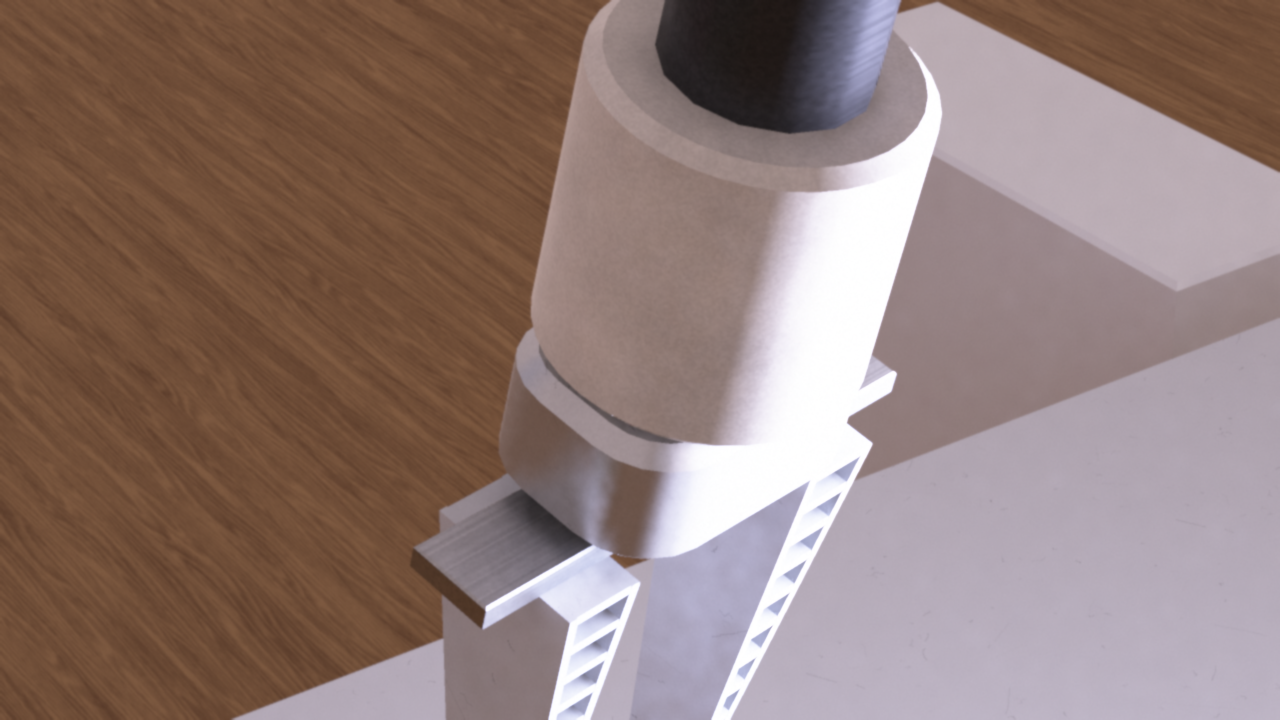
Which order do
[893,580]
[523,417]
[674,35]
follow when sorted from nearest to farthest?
[674,35], [523,417], [893,580]

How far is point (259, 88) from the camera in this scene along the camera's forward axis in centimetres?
354.9

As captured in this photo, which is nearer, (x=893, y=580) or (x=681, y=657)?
(x=681, y=657)

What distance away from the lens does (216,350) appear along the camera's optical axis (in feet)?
9.865

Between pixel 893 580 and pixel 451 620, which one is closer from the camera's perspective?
pixel 451 620

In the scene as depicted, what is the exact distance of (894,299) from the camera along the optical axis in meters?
2.153

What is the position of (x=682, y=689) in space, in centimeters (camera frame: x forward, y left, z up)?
(67.8, -0.9, -7.3)

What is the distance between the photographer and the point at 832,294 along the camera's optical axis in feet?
1.795

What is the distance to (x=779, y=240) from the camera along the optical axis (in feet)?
1.750

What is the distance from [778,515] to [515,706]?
0.224 ft

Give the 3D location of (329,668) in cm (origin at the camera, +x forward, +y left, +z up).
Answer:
(253.1, 25.5, -25.4)

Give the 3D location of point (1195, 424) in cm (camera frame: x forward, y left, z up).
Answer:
(150.7, -27.2, -3.2)

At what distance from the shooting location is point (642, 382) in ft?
1.831

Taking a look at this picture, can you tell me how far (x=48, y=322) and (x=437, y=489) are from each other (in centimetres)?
52.6

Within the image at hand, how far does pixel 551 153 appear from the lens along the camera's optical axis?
11.079 ft

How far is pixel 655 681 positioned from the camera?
68.4cm

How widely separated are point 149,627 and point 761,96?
2.123 m

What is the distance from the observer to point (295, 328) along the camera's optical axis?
9.980 feet

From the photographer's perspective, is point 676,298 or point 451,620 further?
point 451,620

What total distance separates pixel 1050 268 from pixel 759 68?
1.483 meters

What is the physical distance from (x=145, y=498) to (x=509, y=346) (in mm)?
415

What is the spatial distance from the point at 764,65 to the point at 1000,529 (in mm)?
924

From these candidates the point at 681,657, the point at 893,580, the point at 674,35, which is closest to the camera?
the point at 674,35
